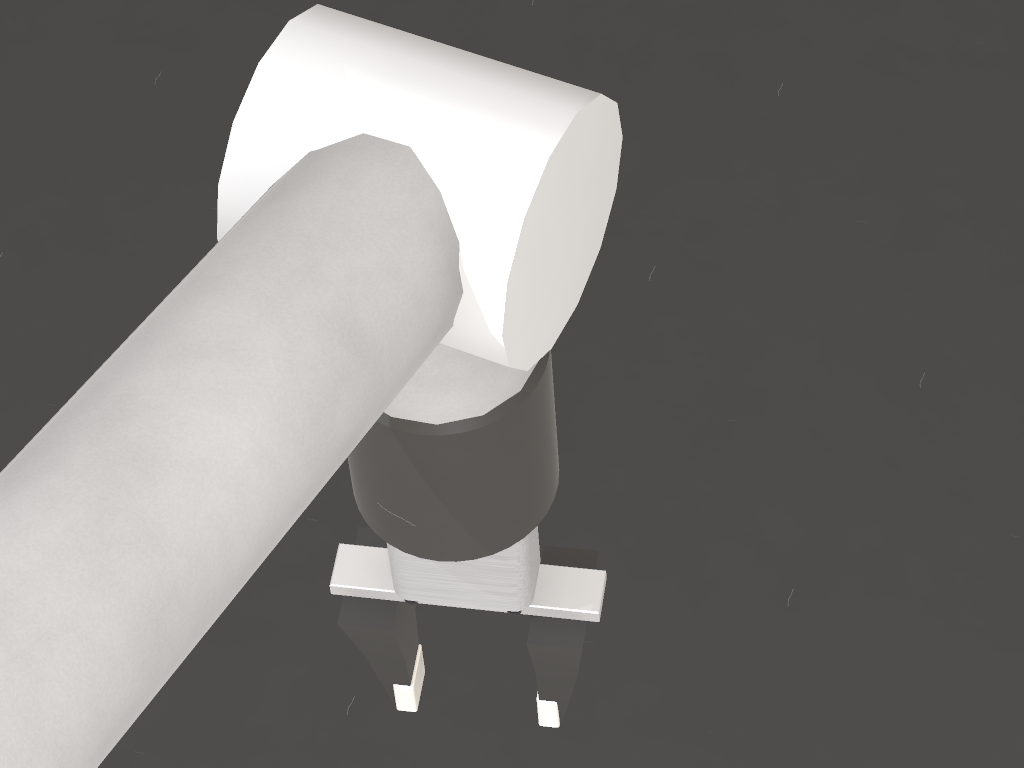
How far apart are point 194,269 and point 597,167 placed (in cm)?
12.6

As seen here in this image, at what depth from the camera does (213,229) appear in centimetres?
274.2

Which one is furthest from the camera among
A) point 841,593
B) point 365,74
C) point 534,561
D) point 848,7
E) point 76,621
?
point 848,7

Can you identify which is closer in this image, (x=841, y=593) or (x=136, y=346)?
(x=136, y=346)

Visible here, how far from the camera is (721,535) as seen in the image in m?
2.519

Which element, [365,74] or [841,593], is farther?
[841,593]

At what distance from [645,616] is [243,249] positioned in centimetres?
170.5

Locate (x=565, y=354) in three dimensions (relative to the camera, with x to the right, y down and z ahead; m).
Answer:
(0.045, -0.025, 2.644)

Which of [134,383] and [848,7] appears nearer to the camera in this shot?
[134,383]

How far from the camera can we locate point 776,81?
284.9cm

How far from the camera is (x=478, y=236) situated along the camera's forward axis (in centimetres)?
81.9

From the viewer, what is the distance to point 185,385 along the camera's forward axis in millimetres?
739

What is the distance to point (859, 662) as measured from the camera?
2.438m

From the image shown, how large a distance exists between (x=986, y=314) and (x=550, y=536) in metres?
0.440

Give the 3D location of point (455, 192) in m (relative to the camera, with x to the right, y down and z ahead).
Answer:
(-0.015, -0.050, 0.820)

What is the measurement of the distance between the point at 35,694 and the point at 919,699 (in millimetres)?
1805

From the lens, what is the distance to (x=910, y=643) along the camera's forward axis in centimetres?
244.9

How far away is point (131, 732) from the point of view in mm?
2406

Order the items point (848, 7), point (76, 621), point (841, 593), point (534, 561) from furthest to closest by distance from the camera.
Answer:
point (848, 7) > point (841, 593) > point (534, 561) > point (76, 621)

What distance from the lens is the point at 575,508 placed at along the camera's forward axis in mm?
2539

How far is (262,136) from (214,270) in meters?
0.066

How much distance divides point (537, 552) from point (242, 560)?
0.941 feet

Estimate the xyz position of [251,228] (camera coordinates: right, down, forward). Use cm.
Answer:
(-6.6, -4.0, 79.8)
